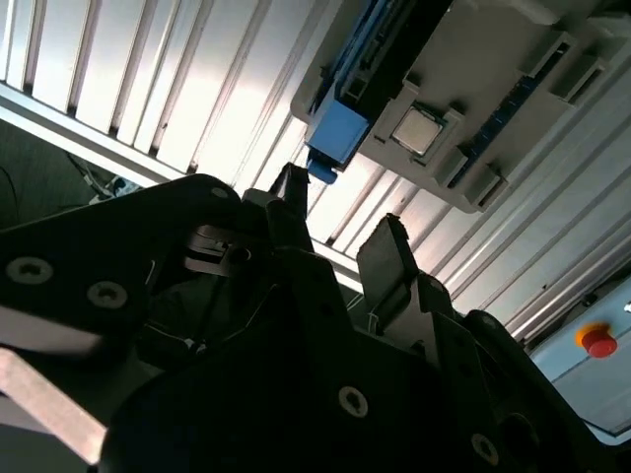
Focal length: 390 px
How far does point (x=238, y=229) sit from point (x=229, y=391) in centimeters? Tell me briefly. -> 5.0 centimeters
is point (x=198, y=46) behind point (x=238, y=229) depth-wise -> yep
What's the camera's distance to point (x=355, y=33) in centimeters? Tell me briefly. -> Roughly 28.4 centimeters from the viewpoint.
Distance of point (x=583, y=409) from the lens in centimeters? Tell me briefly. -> Roughly 49.1 centimeters.
